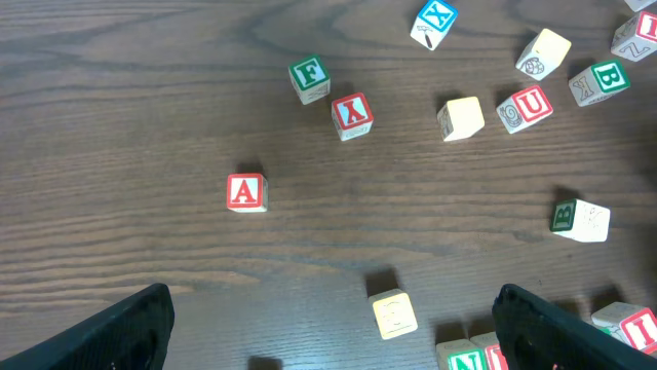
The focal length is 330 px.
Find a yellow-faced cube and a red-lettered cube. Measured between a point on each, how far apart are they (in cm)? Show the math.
Yellow-faced cube: at (391, 302), depth ≈ 27.2 cm
Red-lettered cube: at (247, 193), depth ≈ 28.7 cm
Offset across the image ≈ 15.0 cm
Depth offset = 28.7 - 27.2 = 1.5 cm
Total distance = √(offset across the image² + depth offset²) = √(15.0² + 1.5²) = 15.1 cm
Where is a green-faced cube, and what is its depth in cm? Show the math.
Location: (309, 73)
Edges: (302, 61), (319, 98)
Apparent size = √((319 - 302)² + (98 - 61)²) = 41 px
Real size ≈ 3.8 cm
Distance from the camera = focal length · real size / apparent size = 330 · 3.8 / 41 = 30.6 cm
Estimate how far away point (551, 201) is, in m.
0.320
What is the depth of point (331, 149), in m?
0.327
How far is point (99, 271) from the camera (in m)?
0.303
